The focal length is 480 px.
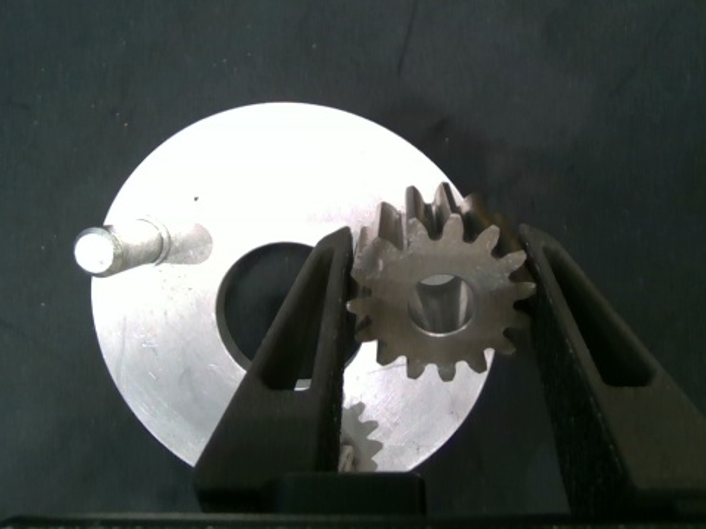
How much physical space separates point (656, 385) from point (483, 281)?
0.04 metres

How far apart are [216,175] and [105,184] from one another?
4.3cm

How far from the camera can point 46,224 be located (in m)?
0.18

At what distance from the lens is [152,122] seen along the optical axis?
164 mm

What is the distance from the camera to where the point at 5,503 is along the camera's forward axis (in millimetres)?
202

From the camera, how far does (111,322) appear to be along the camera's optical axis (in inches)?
6.84

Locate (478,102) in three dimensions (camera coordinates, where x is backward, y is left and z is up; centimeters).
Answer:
(-14.9, -4.0, 5.2)

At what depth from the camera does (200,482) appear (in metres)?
0.07

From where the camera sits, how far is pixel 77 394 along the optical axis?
188mm

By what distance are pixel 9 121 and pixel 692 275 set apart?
23.5cm

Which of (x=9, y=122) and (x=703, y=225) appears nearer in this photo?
(x=703, y=225)

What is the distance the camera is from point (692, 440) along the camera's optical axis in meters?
0.06

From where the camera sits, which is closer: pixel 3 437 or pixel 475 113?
pixel 475 113

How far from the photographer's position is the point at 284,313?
90mm

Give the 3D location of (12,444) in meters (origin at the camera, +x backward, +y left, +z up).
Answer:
(-0.196, 0.132, -0.071)

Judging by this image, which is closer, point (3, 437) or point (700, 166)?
point (700, 166)

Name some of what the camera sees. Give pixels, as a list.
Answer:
- gear (439,306)

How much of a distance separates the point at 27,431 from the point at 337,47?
185 mm
